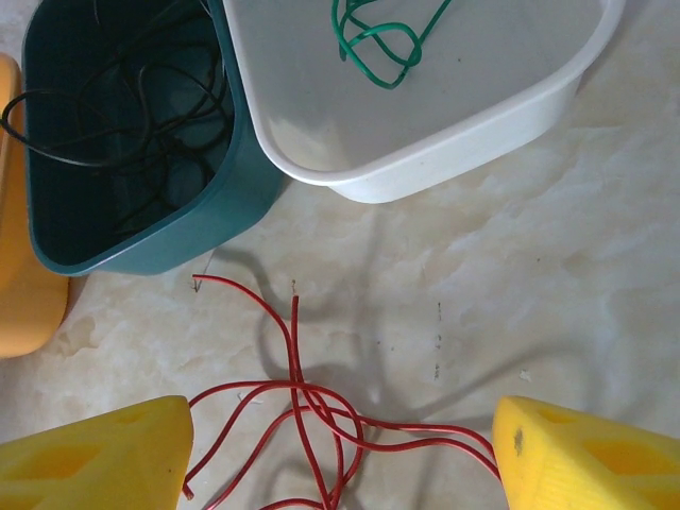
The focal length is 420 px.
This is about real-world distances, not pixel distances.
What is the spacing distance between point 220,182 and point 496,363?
0.160 meters

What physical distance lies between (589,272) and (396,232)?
3.76 inches

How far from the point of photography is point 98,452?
68mm

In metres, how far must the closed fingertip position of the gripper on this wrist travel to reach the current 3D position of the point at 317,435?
0.145

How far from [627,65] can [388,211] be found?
13.8 centimetres

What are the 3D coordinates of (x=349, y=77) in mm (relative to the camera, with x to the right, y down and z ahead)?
(6, -115, 263)

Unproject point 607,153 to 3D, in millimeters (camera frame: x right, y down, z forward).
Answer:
(129, -51, 199)

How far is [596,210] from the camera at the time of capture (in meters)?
0.196

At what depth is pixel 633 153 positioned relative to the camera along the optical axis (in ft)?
0.640

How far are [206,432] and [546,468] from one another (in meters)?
0.225

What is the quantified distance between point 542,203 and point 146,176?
27.0cm

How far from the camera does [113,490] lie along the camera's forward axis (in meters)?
0.063

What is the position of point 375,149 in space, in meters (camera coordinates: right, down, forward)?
(0.021, -0.065, 0.246)

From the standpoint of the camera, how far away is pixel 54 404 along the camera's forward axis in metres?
0.308

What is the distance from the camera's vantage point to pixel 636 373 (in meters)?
0.176

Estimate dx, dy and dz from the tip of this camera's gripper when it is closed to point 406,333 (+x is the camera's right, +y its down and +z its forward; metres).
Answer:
(0.034, 0.003, 0.125)

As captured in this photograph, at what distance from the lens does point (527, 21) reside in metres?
0.224

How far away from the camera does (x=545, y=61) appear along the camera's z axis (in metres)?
0.217

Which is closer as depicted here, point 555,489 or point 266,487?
point 555,489

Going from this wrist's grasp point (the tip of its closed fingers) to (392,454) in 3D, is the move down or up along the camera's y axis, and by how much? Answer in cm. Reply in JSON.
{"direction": "down", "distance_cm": 6.2}

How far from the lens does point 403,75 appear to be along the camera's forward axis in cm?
24.3

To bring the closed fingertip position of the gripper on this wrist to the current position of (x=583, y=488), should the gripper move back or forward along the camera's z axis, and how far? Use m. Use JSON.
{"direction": "back", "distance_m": 0.031}

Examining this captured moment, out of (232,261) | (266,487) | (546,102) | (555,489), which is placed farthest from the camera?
(232,261)

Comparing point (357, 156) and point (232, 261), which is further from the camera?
point (232, 261)

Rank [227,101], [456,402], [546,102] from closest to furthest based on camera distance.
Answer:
[546,102], [456,402], [227,101]

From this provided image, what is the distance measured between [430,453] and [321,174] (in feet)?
0.464
